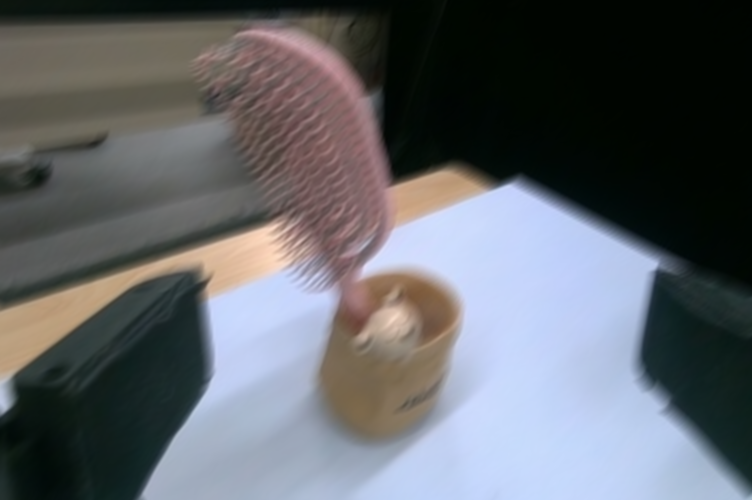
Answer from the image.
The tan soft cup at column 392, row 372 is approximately 7.5 centimetres in width.
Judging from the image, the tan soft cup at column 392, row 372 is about 10.8 centimetres long.
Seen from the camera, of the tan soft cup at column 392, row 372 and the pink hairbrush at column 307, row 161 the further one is the tan soft cup.
